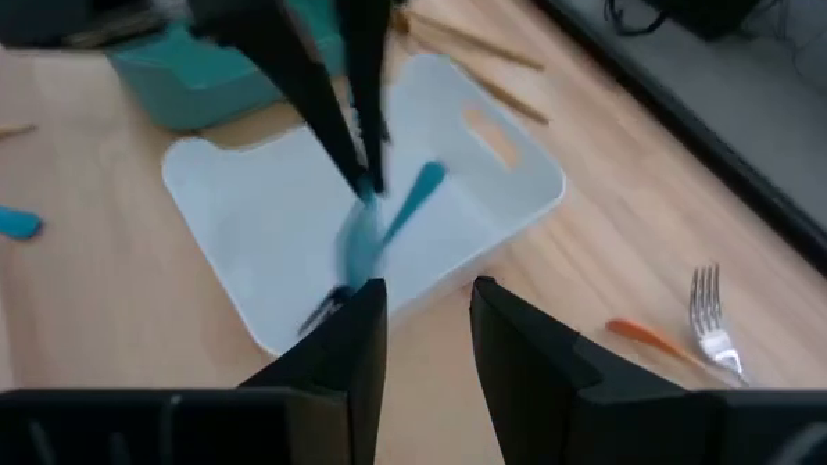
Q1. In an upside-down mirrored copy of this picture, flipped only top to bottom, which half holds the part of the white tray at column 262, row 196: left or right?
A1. left

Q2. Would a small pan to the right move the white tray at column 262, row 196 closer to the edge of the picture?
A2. yes

